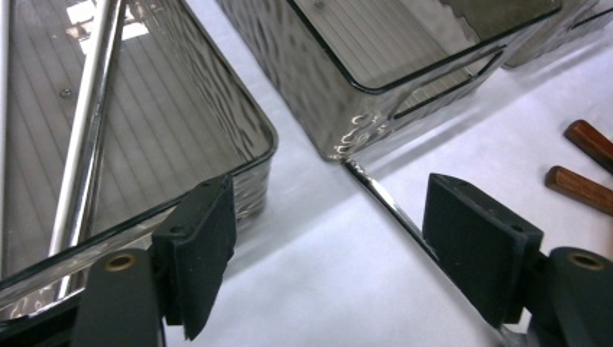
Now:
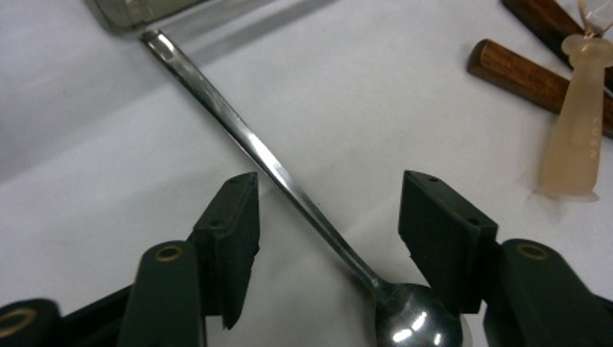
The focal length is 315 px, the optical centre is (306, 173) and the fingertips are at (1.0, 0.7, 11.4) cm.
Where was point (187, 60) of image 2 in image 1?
[369, 176]
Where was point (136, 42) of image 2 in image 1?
[339, 165]
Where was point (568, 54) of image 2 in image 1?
out of view
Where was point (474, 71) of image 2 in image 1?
[552, 187]
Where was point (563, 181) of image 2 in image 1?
out of view
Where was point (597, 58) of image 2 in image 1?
out of view
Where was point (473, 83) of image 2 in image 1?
[551, 194]
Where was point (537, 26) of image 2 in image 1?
[595, 155]
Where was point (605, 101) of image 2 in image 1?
out of view
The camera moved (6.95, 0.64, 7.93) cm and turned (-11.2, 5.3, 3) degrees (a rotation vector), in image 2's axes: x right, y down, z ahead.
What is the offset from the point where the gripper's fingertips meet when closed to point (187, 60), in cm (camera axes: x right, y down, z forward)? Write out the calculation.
Same point in image 1: (369, 176)
Lens distortion: small
Corrected for the turn = (369, 176) rotated by (11.2, -5.3, -3) degrees = (338, 112)
Parallax in x = 338 − 187 = 151 px
Pixels from centre = 338 − 306 = 32 px
Depth = (focal length × move right − pixels from centre × move ahead) / parallax = (315 × 6.95 − 32 × 7.93) / 151 = (2189.25 − 253.76) / 151 = 1935.49 / 151 = 12.8 cm
Right of the camera = (x − centre x) × depth / focal length = (187 − 306) × 12.8 / 315 = -4.8 cm
Down from the camera = (y − centre y) × depth / focal length = (60 − 173) × 12.8 / 315 = -4.6 cm
Offset = (right, down, depth) − fingertips = (-4.8, -4.6, 12.8) − (1.0, 0.7, 11.4) = (-5.8, -5.3, 1.4) cm
Would the fingertips close on that exact spot? no
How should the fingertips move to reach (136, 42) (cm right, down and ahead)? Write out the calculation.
Same point in image 1: (339, 165)
Lens distortion: small
Corrected for the turn = (339, 165) rotated by (11.2, -5.3, -3) degrees = (308, 101)
Parallax in x = 308 − 136 = 172 px
Pixels from centre = 308 − 306 = 2 px
Depth = (focal length × move right − pixels from centre × move ahead) / parallax = (315 × 6.95 − 2 × 7.93) / 172 = (2189.25 − 15.86) / 172 = 2173.39 / 172 = 12.6 cm
Right of the camera = (x − centre x) × depth / focal length = (136 − 306) × 12.6 / 315 = -6.8 cm
Down from the camera = (y − centre y) × depth / focal length = (42 − 173) × 12.6 / 315 = -5.2 cm
Offset = (right, down, depth) − fingertips = (-6.8, -5.2, 12.6) − (1.0, 0.7, 11.4) = (-7.8, -5.9, 1.2) cm
Would the fingertips close on that exact spot? no
